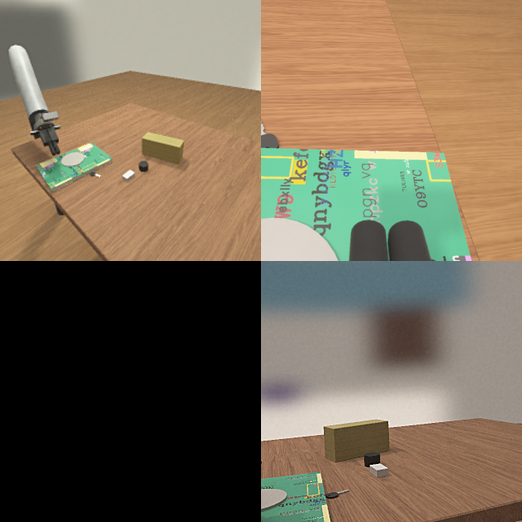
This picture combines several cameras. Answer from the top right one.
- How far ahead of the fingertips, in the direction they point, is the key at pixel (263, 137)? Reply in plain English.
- Along where the gripper points, the separation between its tips and the key at pixel (263, 137) is 11.6 centimeters.
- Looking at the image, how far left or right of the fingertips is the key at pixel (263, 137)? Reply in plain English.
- The left/right displacement of the key at pixel (263, 137) relative to the tool tip is 8.9 centimeters to the left.
